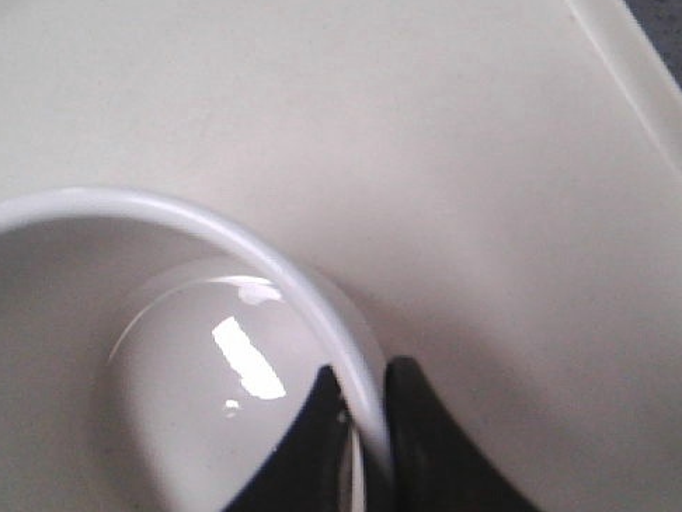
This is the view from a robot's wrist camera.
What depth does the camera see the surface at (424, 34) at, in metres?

0.210 m.

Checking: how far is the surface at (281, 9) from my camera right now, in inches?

8.4 in.

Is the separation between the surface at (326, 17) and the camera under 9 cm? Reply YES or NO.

NO.

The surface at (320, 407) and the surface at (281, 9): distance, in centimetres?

15.2 cm.

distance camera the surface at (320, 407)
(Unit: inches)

3.8 in.

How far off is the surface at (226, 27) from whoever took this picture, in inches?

8.3 in.

